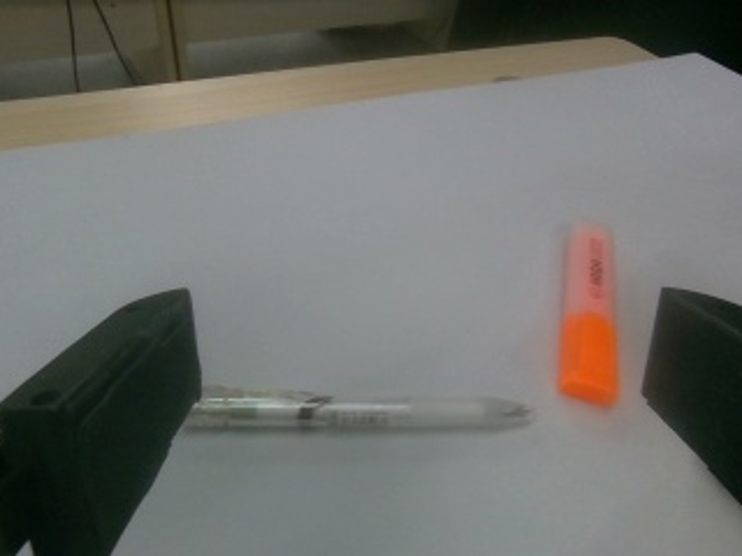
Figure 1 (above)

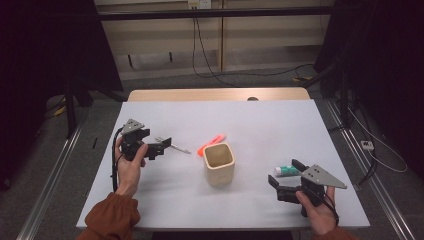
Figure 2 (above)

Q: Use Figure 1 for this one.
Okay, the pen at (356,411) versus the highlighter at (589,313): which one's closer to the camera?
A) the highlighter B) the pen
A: B
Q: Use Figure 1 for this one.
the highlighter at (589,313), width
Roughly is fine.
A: 2 cm
